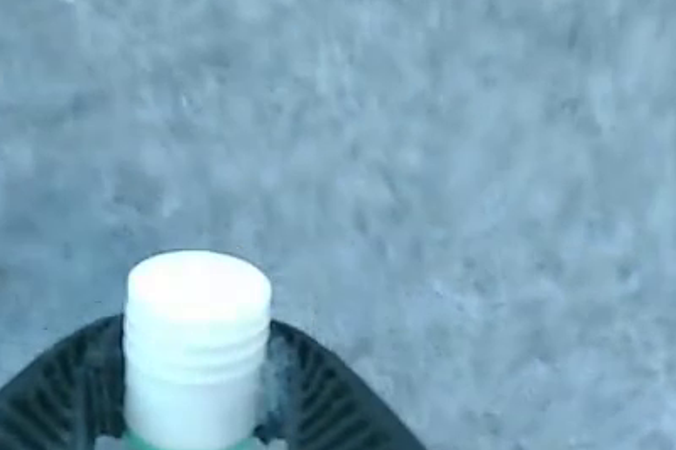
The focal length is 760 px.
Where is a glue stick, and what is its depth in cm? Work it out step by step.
Location: (196, 320)
Edges: (127, 423), (251, 430)
Apparent size = √((251 - 127)² + (430 - 423)²) = 124 px
True size ≈ 1.9 cm
Distance = focal length · true size / apparent size = 760 · 1.9 / 124 = 11.6 cm
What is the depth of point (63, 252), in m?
0.17
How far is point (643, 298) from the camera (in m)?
0.14
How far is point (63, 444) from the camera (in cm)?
9.6
